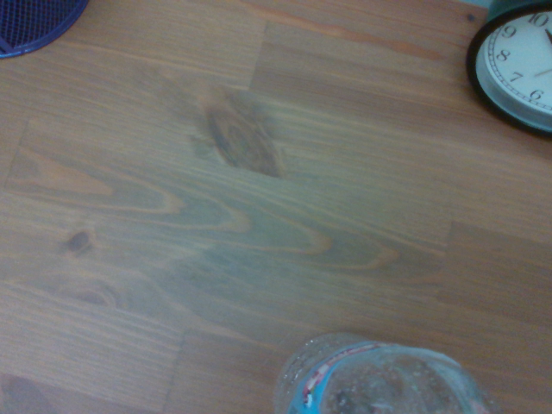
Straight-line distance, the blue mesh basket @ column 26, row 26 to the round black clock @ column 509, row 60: 25.8 cm.
